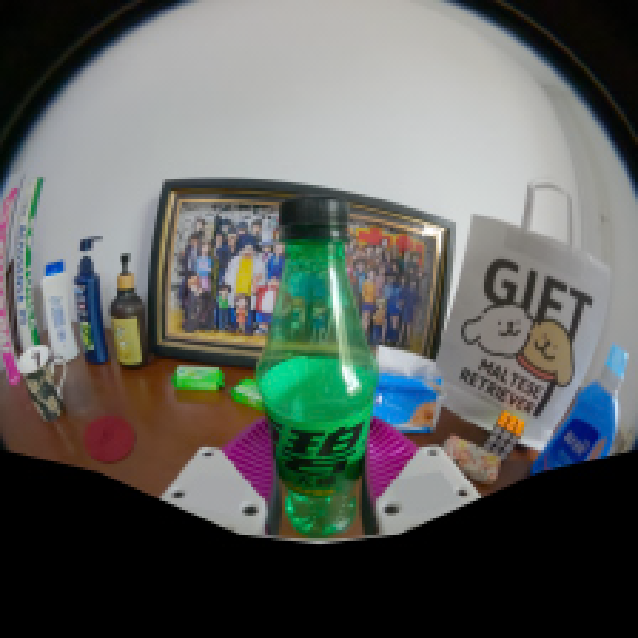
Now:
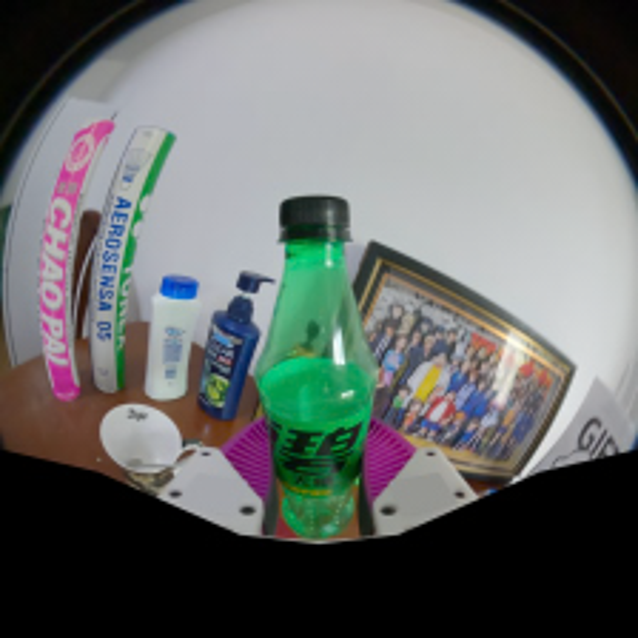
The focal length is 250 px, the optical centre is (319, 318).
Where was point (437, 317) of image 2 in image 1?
[236, 217]
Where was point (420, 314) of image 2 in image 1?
[219, 220]
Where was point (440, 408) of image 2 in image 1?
[268, 298]
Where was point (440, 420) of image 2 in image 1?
[275, 309]
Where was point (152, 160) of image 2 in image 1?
[32, 197]
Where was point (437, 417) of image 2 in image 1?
[270, 307]
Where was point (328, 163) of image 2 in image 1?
[144, 144]
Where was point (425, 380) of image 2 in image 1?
[240, 273]
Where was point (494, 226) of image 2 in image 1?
[288, 126]
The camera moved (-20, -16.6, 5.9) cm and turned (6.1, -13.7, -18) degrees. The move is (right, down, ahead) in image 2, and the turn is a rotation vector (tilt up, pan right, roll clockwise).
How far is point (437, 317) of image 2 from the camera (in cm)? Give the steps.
Match in image 1: (236, 217)
Lens distortion: too large to triangulate
Depth by eye ~ 40.5 cm
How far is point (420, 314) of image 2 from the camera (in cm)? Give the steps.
Match in image 1: (219, 220)
Lens distortion: too large to triangulate
Depth by eye ~ 40.8 cm
